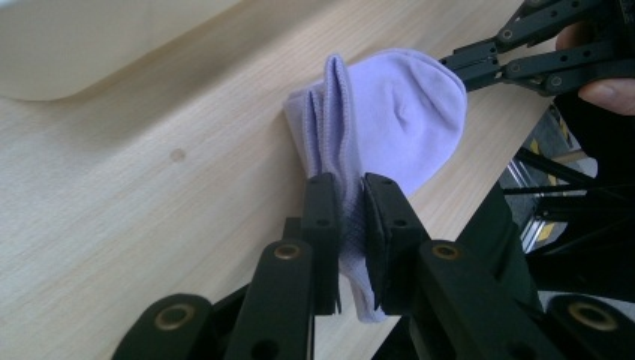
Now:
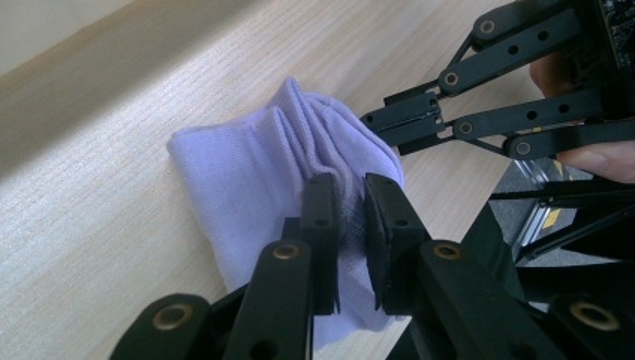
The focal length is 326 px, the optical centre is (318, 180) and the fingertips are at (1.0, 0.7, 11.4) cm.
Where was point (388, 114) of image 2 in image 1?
[458, 59]
